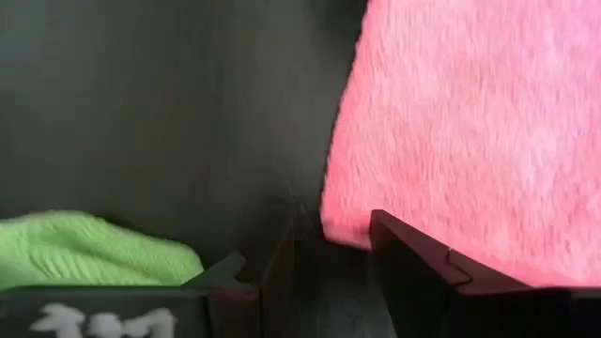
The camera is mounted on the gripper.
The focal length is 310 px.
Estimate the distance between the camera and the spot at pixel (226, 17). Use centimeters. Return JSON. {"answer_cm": 13.5}
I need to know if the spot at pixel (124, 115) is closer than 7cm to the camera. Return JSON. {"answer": false}
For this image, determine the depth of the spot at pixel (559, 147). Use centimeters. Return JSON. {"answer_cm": 11.7}
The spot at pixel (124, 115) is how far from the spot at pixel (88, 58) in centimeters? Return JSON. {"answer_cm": 3.1}
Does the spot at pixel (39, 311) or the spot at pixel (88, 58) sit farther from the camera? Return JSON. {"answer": "spot at pixel (88, 58)"}
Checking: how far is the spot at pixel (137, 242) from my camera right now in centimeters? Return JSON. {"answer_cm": 11.2}
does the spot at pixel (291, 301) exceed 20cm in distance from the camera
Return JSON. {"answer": false}
